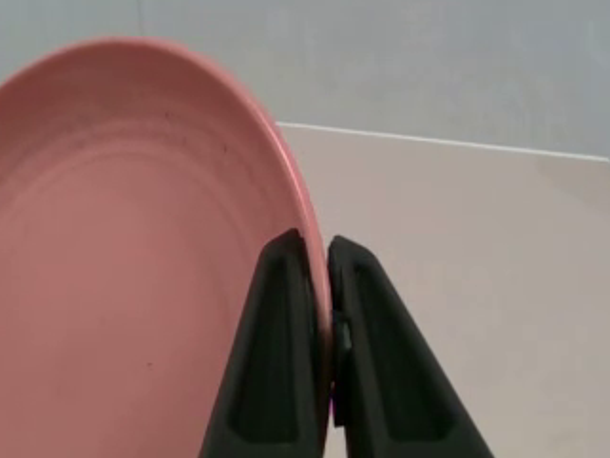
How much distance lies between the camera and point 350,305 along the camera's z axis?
0.333 ft

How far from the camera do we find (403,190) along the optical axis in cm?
66.7

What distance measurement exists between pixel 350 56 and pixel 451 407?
2.422 ft

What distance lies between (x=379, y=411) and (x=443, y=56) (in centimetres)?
72.1

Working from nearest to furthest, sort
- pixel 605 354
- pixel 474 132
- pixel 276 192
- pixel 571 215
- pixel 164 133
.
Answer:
pixel 276 192
pixel 164 133
pixel 605 354
pixel 571 215
pixel 474 132

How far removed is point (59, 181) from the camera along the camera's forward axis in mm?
175

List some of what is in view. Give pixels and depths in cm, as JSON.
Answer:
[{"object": "plate", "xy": [73, 327], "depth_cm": 16.7}]

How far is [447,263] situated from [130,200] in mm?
424

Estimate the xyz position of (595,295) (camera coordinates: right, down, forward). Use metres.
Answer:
(0.239, 0.056, 0.518)

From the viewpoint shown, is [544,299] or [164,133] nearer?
[164,133]

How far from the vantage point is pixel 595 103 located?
0.727 metres

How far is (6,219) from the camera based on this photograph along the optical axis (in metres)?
0.179

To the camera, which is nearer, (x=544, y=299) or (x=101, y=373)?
(x=101, y=373)

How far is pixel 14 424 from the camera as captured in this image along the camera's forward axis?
0.167m

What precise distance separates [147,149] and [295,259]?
0.070 metres

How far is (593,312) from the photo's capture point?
19.65 inches

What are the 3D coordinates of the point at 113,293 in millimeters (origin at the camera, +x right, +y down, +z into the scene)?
(-51, 17, 163)

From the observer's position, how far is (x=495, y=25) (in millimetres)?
719
